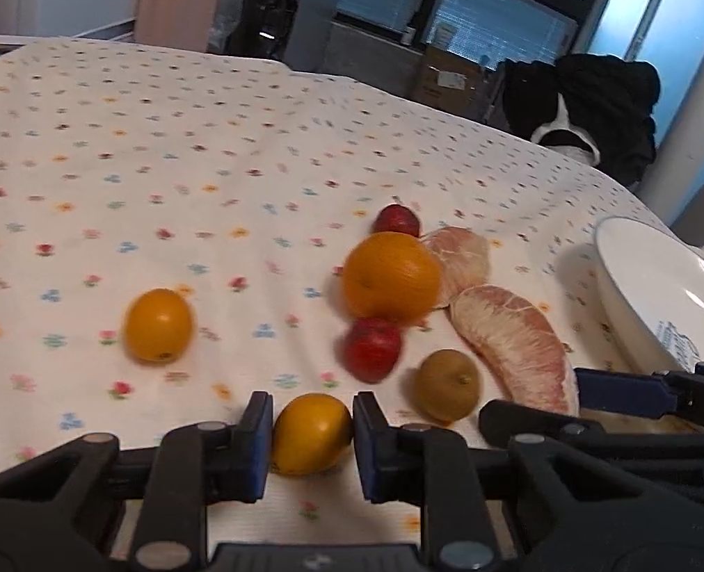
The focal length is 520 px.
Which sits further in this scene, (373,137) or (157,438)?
(373,137)

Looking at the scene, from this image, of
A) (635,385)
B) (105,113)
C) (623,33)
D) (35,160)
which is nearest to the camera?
(635,385)

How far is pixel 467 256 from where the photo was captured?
0.882ft

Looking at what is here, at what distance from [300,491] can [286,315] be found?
0.079 m

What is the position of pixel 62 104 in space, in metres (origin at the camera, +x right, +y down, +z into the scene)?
(-0.191, -0.122, 0.291)

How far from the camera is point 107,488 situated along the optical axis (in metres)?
0.079

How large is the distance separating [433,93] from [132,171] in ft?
7.758

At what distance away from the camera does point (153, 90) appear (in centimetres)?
34.5

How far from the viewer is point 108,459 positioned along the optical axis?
85 mm

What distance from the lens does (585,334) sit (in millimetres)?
279

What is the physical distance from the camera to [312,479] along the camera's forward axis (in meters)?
0.159

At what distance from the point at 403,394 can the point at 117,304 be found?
118 mm

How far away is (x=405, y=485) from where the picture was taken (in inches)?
4.09

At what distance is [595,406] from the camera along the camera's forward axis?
0.211 meters

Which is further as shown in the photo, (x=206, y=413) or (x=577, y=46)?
(x=577, y=46)

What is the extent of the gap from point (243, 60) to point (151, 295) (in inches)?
14.18

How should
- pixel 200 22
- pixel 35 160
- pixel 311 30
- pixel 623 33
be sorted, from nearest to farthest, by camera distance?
pixel 35 160, pixel 200 22, pixel 623 33, pixel 311 30

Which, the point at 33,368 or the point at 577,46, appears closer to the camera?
the point at 33,368

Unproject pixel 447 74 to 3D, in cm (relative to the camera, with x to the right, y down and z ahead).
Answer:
(47.4, -102.1, 233.3)

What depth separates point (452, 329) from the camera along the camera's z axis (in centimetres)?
24.5

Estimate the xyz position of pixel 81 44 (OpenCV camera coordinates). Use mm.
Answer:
(-243, -221, 387)

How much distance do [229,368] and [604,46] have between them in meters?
2.411

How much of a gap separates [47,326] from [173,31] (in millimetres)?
1122
